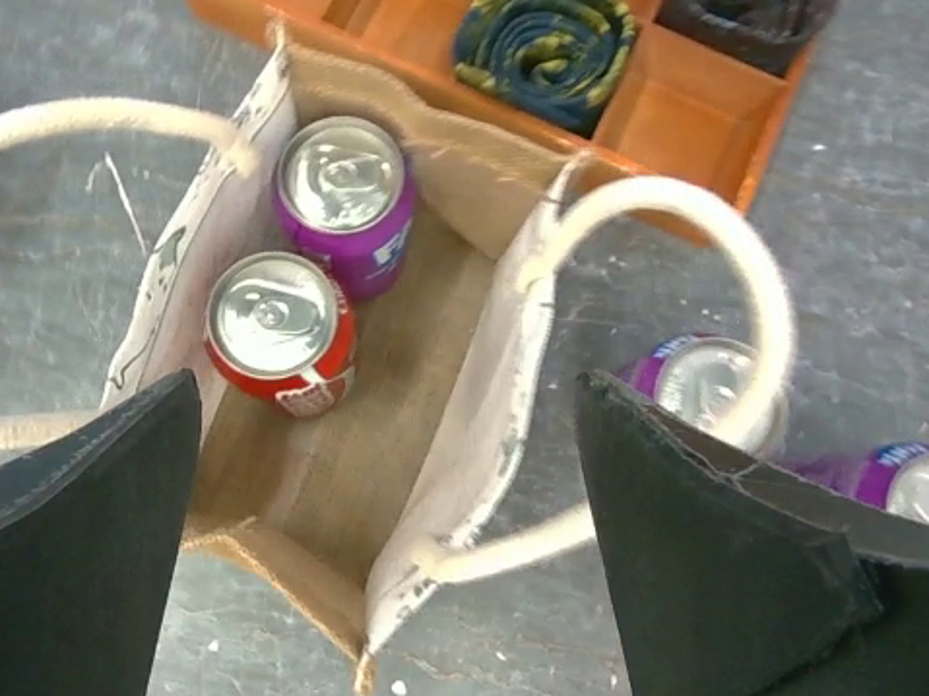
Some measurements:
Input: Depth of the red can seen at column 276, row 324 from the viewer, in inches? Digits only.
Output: 12
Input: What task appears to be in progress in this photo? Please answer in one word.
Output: Packing
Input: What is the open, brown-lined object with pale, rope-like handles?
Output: A tote bag
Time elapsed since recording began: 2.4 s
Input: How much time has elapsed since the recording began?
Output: The elapsed time since the recording began is 2.4 s.
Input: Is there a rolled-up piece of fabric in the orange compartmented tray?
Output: Yes, a rolled-up piece of fabric is in the tray.
